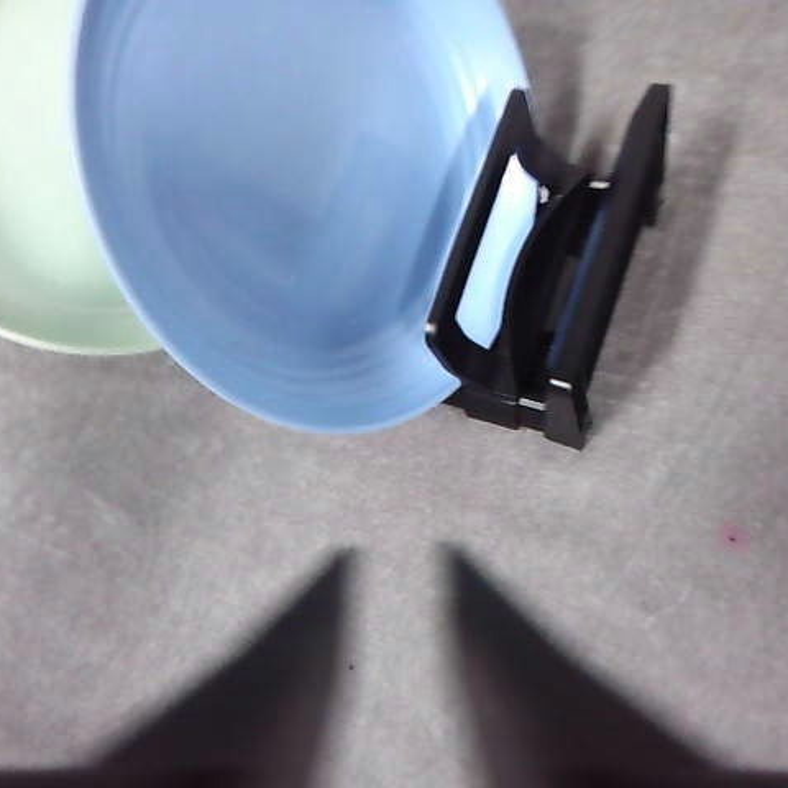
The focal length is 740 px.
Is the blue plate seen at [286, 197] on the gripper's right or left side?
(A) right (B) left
B
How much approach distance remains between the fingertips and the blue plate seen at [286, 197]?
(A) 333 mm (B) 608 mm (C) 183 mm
C
